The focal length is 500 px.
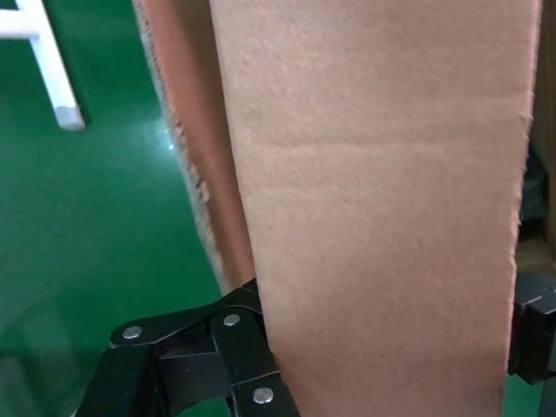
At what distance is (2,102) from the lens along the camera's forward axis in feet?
5.07

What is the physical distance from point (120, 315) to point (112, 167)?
0.53 metres

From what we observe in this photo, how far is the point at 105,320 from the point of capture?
1770mm

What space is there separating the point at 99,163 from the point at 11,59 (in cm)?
33.9

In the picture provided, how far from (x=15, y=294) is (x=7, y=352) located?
0.940 feet

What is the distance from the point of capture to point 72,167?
1.57 metres

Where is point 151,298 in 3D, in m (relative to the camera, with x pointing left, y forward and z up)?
(0.401, 1.677, -0.294)

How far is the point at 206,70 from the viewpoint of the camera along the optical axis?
1.307 ft

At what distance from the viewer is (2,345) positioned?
1.95 m

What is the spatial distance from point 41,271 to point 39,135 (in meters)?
0.47

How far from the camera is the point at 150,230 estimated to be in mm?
1575

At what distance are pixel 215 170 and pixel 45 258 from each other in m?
1.53

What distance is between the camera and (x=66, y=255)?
1.71 meters

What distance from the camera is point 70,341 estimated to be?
1.85 meters

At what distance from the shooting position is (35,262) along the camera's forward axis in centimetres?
175.0

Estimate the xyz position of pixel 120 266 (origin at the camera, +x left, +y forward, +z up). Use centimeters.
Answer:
(48.8, 166.2, -18.7)

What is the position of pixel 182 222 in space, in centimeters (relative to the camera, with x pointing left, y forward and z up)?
(27.4, 153.0, -4.3)

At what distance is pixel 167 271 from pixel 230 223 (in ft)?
4.17
